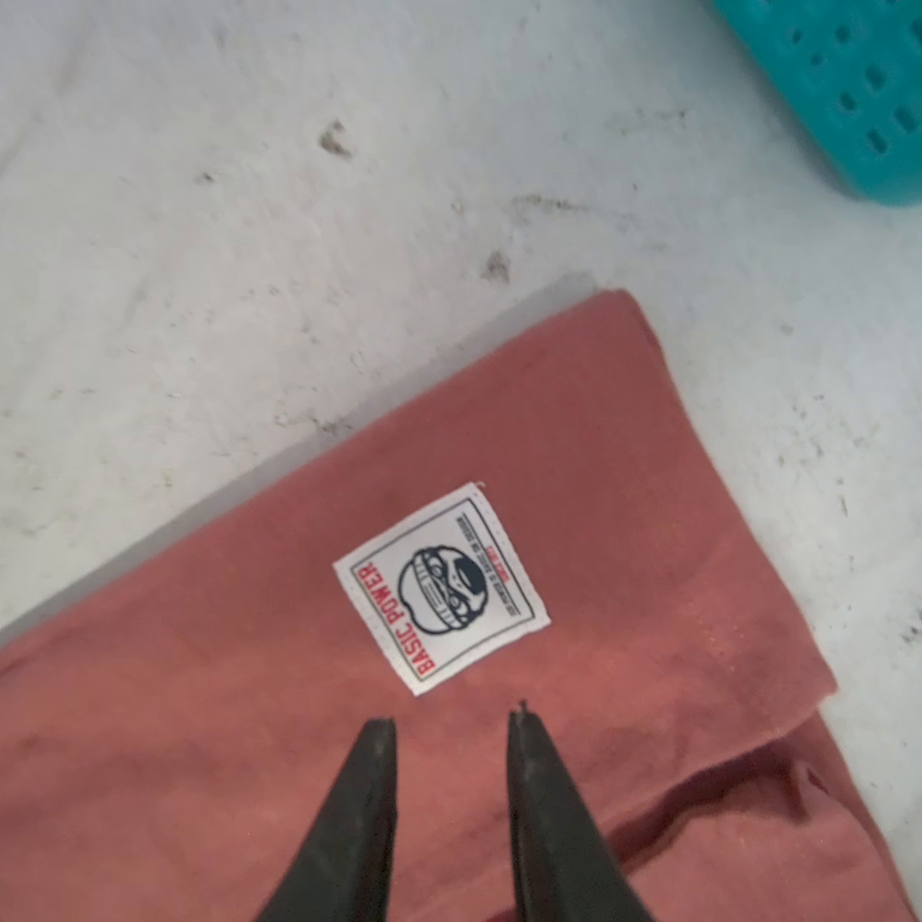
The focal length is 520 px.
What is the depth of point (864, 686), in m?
0.14
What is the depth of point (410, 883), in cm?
13.6
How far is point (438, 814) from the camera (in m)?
0.14
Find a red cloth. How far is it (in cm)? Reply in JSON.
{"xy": [105, 779], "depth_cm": 13.7}
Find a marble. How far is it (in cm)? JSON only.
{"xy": [69, 293], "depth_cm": 14.4}
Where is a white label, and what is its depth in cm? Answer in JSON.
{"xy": [438, 587], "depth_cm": 14.0}
